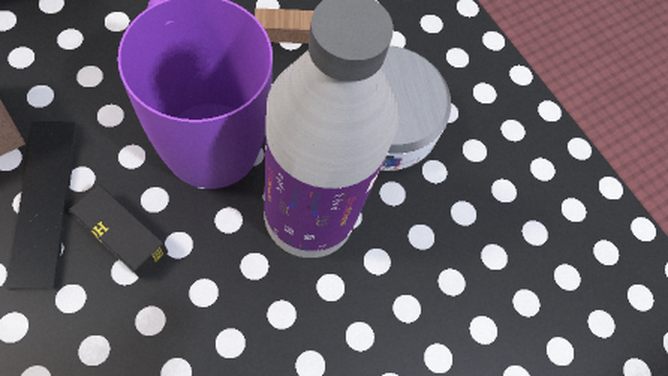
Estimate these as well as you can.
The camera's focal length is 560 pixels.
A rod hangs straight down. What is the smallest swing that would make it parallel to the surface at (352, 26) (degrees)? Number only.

90

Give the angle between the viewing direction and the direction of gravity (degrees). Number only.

25

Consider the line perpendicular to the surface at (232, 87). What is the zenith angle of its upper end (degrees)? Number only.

83

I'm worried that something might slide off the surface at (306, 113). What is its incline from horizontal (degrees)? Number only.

65

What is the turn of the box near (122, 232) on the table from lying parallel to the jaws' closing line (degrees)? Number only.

42

